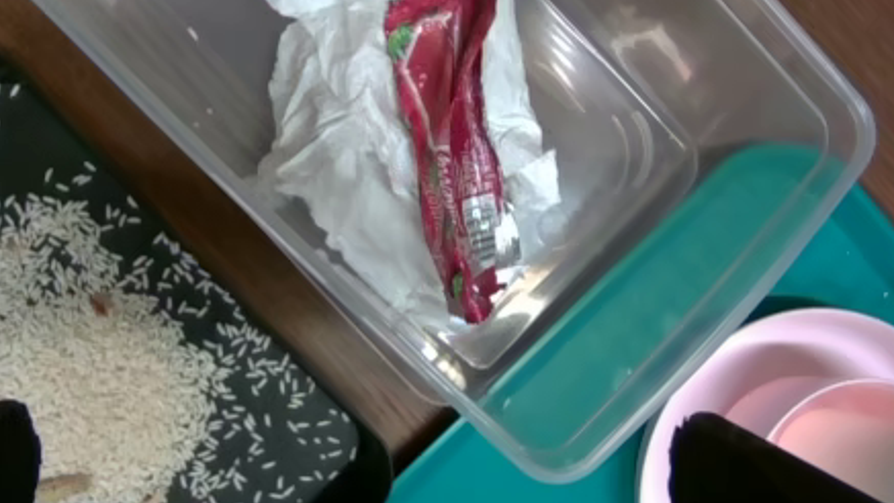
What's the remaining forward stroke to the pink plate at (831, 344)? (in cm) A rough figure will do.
21 centimetres
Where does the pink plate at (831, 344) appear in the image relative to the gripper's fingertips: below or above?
above
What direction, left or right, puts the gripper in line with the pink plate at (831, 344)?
right
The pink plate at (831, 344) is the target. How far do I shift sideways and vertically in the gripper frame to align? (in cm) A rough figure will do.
25 centimetres right and 15 centimetres down
